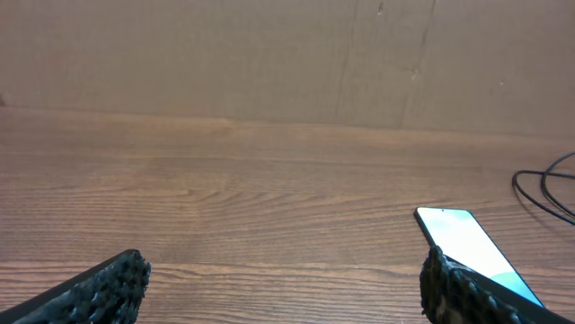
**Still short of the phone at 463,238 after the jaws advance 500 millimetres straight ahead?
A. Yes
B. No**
B.

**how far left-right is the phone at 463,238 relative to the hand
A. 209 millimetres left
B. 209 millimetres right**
B.

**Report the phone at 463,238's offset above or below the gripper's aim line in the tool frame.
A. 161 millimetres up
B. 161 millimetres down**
B.

